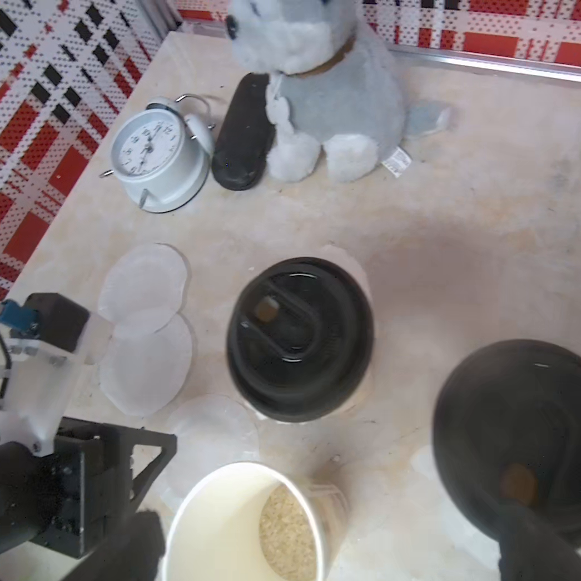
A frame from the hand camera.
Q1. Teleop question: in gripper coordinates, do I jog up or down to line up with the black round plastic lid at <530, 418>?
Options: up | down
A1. down

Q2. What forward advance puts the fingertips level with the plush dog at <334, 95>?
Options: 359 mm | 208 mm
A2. 359 mm

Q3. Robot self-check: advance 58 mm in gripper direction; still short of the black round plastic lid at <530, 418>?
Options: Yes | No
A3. Yes

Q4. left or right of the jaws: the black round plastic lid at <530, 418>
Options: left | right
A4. right

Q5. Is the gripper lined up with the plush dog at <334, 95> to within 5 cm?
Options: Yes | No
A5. No

